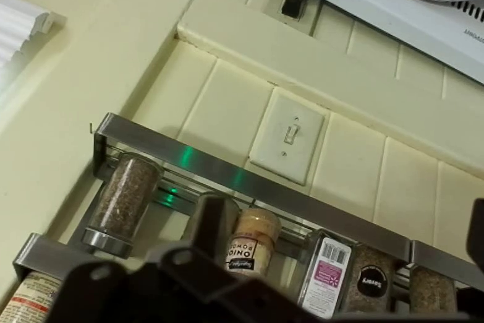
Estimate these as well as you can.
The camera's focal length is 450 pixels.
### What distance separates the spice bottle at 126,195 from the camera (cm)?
The camera is 40.4cm from the spice bottle at 126,195.

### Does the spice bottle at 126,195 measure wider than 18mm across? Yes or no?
Yes.

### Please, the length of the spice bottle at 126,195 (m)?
Somewhere around 0.093m.

